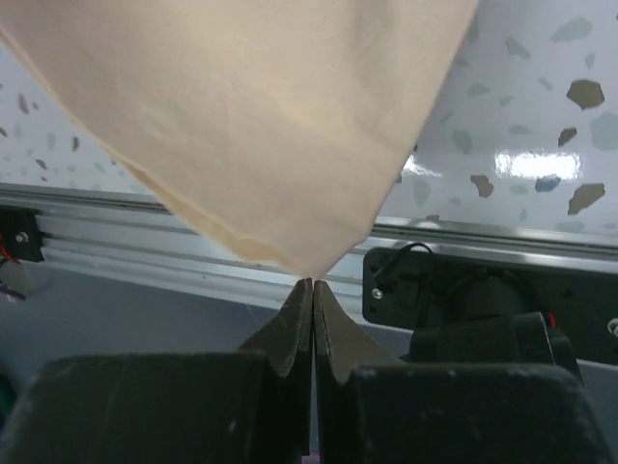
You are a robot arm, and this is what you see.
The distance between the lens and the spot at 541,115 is ten inches.
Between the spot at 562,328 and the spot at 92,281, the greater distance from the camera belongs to the spot at 92,281.
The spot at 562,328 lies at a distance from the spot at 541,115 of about six inches.
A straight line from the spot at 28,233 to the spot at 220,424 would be twenty-two inches long.
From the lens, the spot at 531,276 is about eleven inches away.
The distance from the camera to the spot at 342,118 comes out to ten inches.
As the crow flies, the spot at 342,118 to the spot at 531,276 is seven inches.
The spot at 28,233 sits eighteen inches from the camera.
